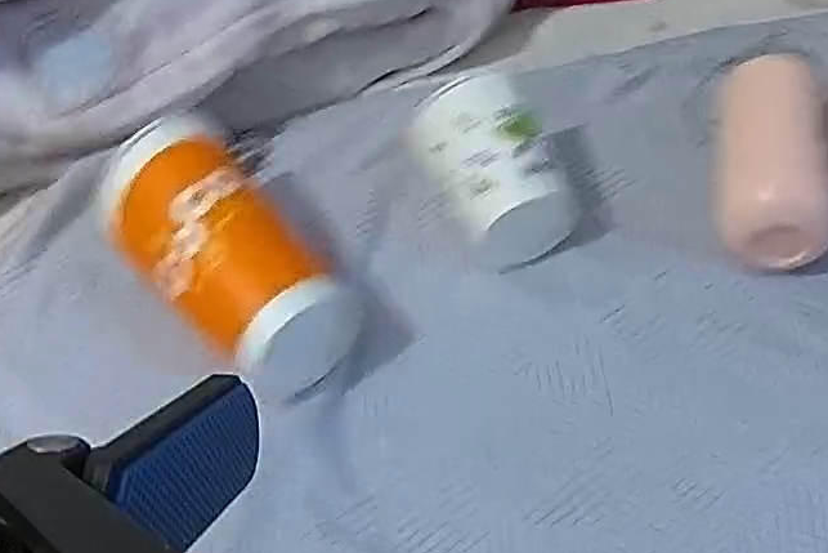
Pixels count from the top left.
1. Suppose the robot picks up the pink cup at <774, 170>, then the white printed cup at <480, 147>. Which way does its hand move between the picks, left or right?
left
2. To nest the pink cup at <774, 170> onto the white printed cup at <480, 147>, which horizontal direction must the pink cup at <774, 170> move as the camera sees it: left or right?
left
3. Turning the photo upside down by spinning it 180 degrees, on which side would the blue cloth at <631, 426> appear, right or left?
left
